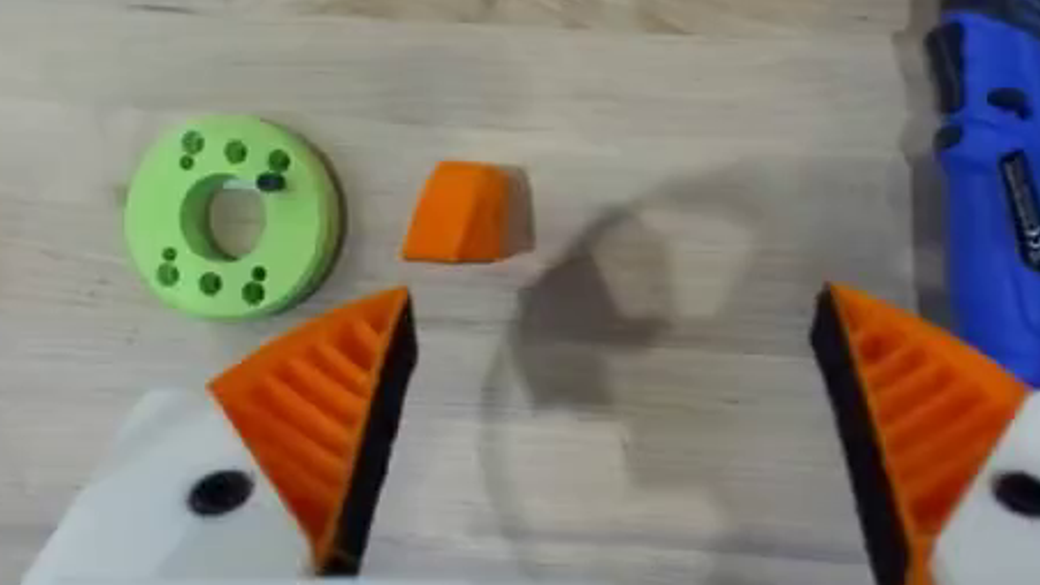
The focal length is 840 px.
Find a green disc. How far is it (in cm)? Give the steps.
Pixel: (226, 153)
Edge pixels: (125, 216), (341, 216)
Span in pixels = 341 − 125 = 216 px
Physical span ≈ 9.2 cm
Depth = focal length × physical span ÷ span in pixels = 840 × 9.2 ÷ 216 = 35.8 cm
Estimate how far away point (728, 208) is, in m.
0.367
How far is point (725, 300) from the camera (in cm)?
36.8
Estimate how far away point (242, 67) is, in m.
0.378
